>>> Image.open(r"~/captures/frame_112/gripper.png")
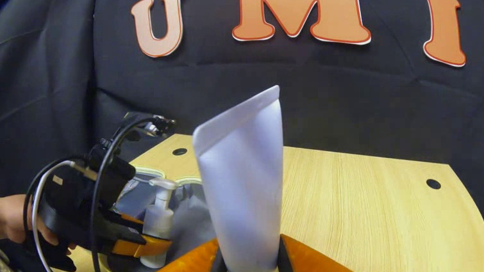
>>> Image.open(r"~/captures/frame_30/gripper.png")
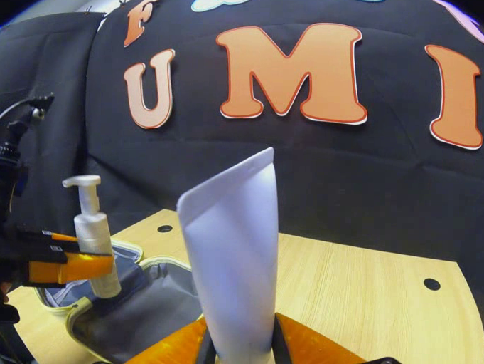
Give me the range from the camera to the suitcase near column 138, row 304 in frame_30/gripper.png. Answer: 37.7 cm
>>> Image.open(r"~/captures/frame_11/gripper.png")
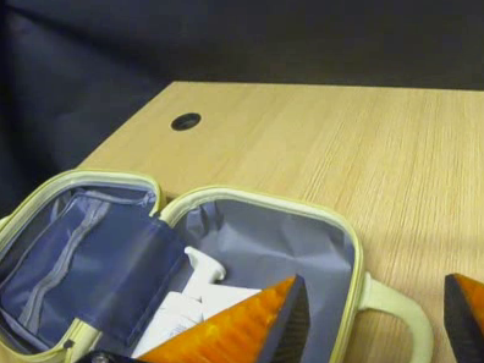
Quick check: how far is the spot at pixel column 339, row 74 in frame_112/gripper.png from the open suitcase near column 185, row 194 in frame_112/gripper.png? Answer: 51.7 cm
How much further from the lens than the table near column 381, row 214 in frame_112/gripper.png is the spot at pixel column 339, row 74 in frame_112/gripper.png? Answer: 11.7 cm
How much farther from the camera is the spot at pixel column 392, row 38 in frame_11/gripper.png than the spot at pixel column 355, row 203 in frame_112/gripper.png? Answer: 8.2 cm
